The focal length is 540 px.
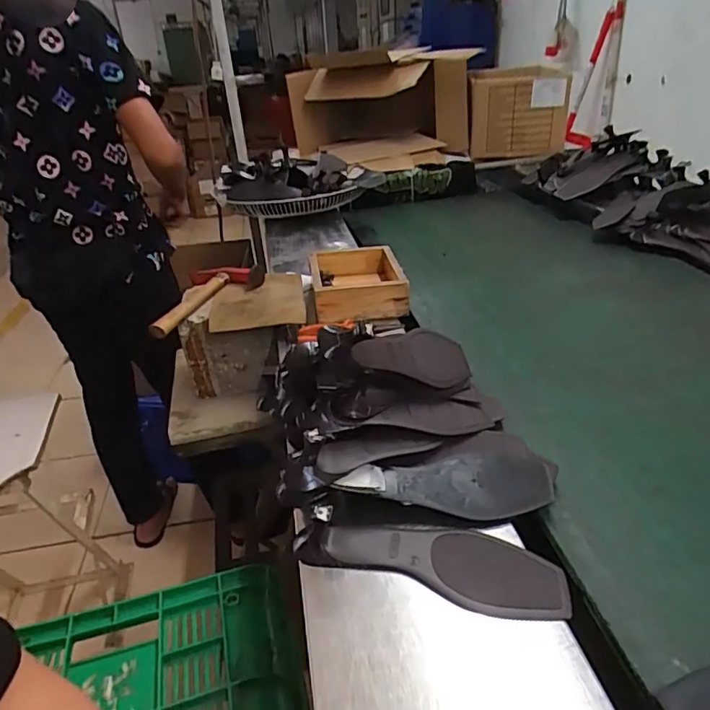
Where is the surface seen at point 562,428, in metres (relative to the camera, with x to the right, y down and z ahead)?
(0.245, 0.087, 0.639)

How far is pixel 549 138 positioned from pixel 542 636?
1.897 metres

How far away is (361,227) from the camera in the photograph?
65.03 inches

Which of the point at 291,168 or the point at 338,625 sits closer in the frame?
the point at 338,625

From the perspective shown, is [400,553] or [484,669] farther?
[400,553]

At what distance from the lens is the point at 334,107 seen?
83.51 inches

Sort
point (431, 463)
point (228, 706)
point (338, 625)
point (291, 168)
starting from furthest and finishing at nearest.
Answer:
point (291, 168) → point (228, 706) → point (431, 463) → point (338, 625)

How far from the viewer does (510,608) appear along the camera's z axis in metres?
0.426

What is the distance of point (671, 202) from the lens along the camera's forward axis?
3.837 feet

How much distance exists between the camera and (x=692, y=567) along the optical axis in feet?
1.572

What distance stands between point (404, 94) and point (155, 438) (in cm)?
154.3

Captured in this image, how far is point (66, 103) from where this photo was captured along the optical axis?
104.2 centimetres

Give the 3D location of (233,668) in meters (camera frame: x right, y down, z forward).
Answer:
(-0.147, 0.379, 0.655)

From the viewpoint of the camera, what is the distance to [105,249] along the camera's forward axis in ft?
3.770

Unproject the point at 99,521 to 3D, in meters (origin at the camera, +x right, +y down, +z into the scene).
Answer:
(-0.838, 0.545, 1.777)

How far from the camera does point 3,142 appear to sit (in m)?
1.058

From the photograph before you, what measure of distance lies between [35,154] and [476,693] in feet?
3.811

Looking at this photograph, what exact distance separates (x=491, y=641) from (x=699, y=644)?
0.161 meters

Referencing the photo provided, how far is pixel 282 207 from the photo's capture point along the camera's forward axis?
1347mm

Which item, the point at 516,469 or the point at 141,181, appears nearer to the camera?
the point at 516,469

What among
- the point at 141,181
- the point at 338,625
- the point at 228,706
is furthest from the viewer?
the point at 141,181

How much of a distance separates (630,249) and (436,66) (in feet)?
4.199
